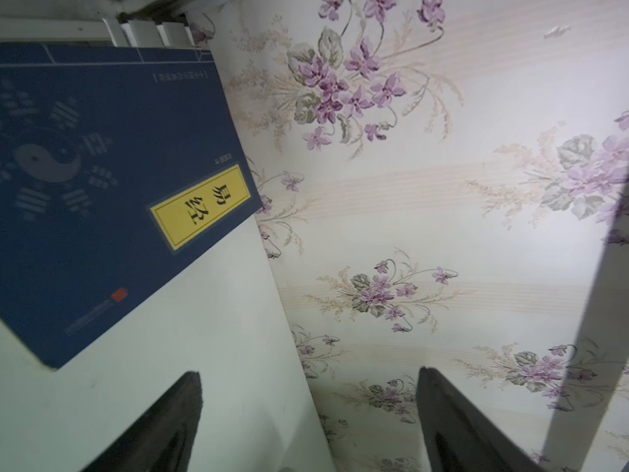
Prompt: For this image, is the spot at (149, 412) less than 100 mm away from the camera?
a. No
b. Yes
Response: b

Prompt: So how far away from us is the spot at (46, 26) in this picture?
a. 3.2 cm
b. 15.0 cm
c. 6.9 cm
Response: b

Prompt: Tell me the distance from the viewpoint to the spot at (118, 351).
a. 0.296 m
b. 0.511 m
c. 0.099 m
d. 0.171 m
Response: d

